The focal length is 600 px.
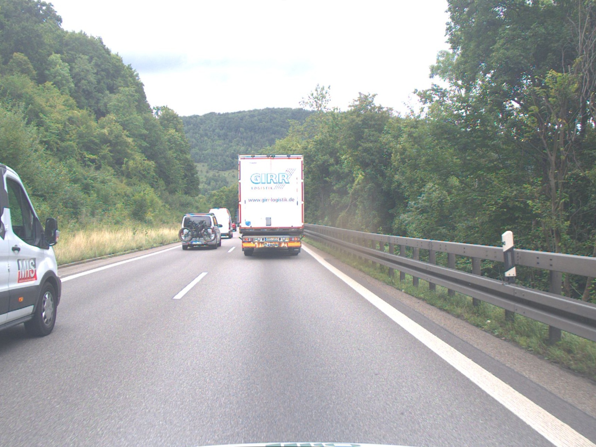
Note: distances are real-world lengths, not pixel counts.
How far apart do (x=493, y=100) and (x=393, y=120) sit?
24.7 m

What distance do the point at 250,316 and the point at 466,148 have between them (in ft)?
56.9

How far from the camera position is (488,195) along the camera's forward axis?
76.6ft

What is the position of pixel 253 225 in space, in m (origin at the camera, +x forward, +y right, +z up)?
(22.87, -1.71, -0.08)

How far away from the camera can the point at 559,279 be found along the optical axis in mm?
7259

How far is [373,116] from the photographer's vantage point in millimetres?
44698

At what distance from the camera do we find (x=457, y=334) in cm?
825

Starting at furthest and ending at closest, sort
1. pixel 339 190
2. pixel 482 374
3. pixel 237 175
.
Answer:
pixel 339 190 > pixel 237 175 > pixel 482 374

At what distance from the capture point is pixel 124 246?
96.1 feet

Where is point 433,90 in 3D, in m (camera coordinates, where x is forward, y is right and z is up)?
(44.02, 9.88, 9.23)

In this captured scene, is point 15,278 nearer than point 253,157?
Yes

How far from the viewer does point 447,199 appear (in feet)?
105

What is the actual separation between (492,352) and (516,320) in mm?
1616

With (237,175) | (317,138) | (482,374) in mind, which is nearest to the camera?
(482,374)

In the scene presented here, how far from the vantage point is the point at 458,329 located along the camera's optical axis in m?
8.75

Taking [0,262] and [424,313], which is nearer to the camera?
[0,262]

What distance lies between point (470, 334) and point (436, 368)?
6.63 feet

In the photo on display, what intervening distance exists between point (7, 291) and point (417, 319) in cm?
593

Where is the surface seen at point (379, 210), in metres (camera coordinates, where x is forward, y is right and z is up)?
(43.93, 5.88, 0.89)

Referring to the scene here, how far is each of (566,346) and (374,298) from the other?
5.15m

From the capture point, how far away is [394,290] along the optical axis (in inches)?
534

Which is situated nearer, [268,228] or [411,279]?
[411,279]

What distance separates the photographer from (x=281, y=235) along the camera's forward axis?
26.5 metres
